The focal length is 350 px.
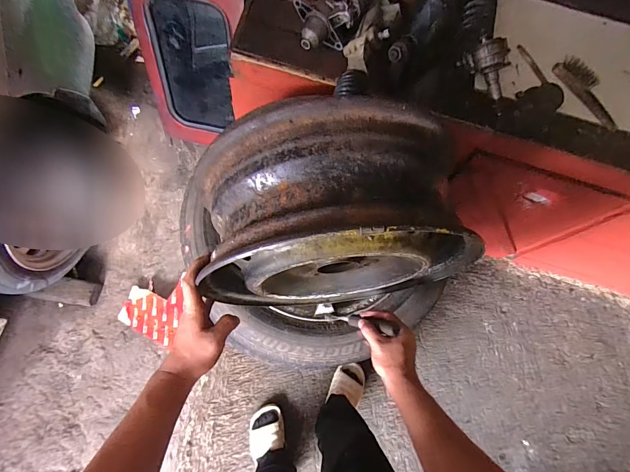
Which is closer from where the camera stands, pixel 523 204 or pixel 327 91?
pixel 327 91

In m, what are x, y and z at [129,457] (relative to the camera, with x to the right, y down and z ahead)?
(-0.183, 0.219, 0.338)

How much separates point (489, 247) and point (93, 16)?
1.921 m

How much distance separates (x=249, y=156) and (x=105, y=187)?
120.6cm

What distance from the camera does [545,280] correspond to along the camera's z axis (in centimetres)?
139.9

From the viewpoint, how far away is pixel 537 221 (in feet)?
3.565

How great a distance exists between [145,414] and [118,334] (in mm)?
1119

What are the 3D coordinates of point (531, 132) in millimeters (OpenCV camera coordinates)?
(509, -243, 821)

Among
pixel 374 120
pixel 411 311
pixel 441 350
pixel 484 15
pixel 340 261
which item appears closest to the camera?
pixel 374 120

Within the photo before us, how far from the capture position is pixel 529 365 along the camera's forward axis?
130.5cm

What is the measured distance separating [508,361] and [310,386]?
0.756 metres

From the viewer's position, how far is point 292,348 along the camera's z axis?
653 mm

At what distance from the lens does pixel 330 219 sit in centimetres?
34.4

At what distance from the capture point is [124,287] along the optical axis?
53.21 inches

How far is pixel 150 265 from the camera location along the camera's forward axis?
1.379 meters

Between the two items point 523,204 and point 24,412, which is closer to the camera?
point 523,204

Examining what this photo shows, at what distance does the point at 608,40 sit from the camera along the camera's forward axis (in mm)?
956

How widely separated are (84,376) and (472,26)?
1623 millimetres

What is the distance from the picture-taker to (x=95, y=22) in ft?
5.089

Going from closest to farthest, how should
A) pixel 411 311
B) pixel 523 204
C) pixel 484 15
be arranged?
1. pixel 411 311
2. pixel 484 15
3. pixel 523 204

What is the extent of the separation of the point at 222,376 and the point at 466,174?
39.73 inches

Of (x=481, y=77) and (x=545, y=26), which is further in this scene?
(x=545, y=26)

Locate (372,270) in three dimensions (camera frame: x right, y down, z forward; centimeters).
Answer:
(9.2, 5.7, 56.0)
